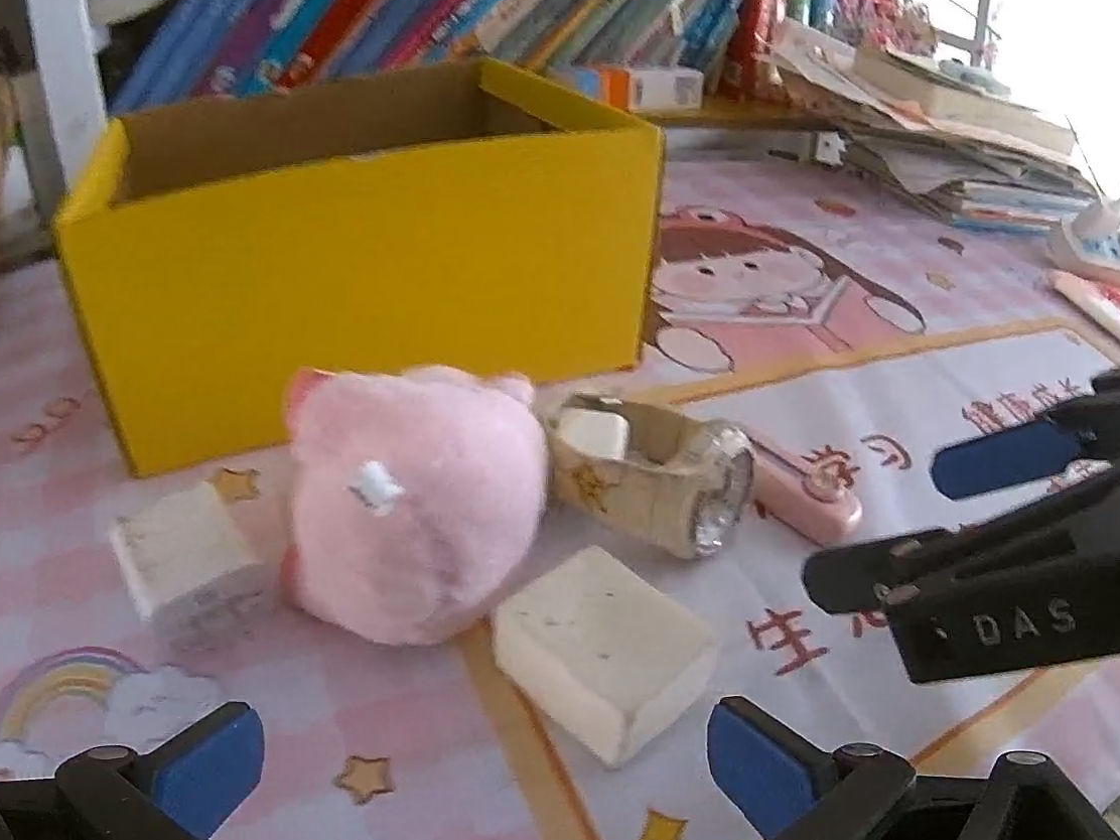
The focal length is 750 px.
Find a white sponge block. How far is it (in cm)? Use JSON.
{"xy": [595, 648], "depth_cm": 19.9}
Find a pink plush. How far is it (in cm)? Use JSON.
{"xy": [422, 474], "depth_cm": 18.8}
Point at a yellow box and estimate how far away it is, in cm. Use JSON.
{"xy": [466, 216], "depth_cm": 26.4}
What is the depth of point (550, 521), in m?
0.273
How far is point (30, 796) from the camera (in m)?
0.081
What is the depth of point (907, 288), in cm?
43.5
